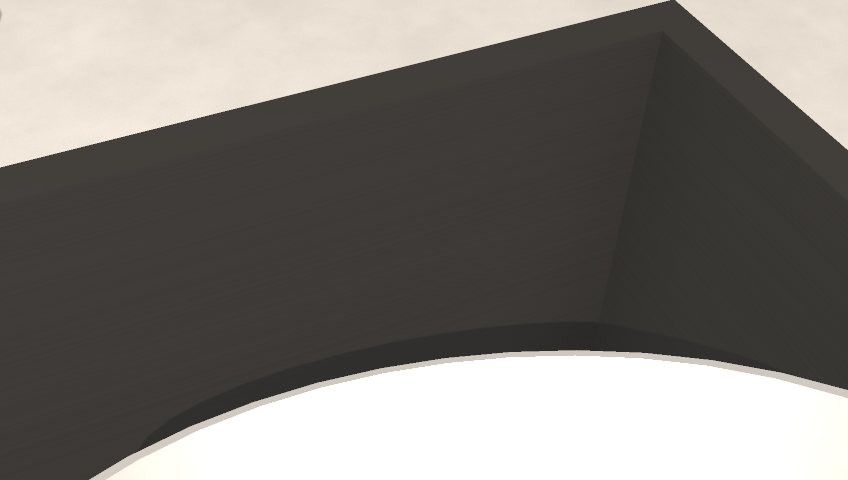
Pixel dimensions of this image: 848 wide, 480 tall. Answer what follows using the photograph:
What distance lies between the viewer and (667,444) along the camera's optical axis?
0.650ft

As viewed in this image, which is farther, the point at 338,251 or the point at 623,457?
the point at 338,251

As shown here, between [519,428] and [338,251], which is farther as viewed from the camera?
[338,251]

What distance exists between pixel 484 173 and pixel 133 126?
0.922ft

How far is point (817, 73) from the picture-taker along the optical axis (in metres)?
0.52

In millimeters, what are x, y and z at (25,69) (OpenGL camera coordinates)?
(-203, 87, -511)

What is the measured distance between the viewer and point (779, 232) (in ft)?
0.73

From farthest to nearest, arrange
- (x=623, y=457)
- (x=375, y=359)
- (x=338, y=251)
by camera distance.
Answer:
(x=375, y=359) > (x=338, y=251) > (x=623, y=457)

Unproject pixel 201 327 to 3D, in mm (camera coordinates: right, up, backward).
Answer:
(-54, -21, -242)

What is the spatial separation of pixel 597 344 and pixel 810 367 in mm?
103

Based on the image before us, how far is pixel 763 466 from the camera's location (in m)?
0.19

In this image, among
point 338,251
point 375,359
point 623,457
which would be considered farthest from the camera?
point 375,359

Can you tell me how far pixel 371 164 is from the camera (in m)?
0.23

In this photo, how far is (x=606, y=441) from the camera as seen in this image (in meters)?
0.20

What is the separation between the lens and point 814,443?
18.0 cm

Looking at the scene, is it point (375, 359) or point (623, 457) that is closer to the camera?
point (623, 457)

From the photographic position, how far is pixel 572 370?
20.7 cm

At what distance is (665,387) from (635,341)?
0.10 meters

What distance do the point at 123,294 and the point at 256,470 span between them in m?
0.06

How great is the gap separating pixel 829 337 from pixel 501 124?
8.7 centimetres

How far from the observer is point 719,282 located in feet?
0.82

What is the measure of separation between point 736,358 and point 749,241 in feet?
0.12

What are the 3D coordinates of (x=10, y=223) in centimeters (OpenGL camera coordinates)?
(-8.2, 0.3, -19.9)
